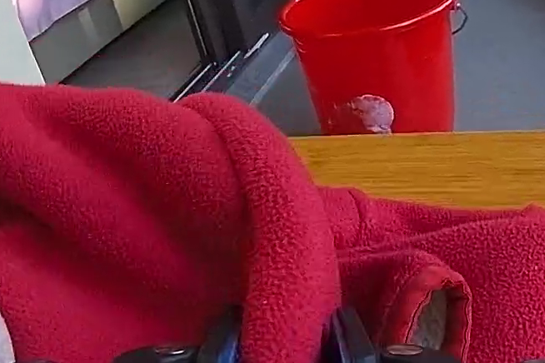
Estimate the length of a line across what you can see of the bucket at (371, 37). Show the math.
True span ≈ 28.6 cm
Edges: (297, 54), (452, 49)
Apparent span = √((452 - 297)² + (54 - 49)²) = 155 px
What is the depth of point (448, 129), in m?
1.21
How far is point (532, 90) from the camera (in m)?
1.36
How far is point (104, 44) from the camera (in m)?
2.08
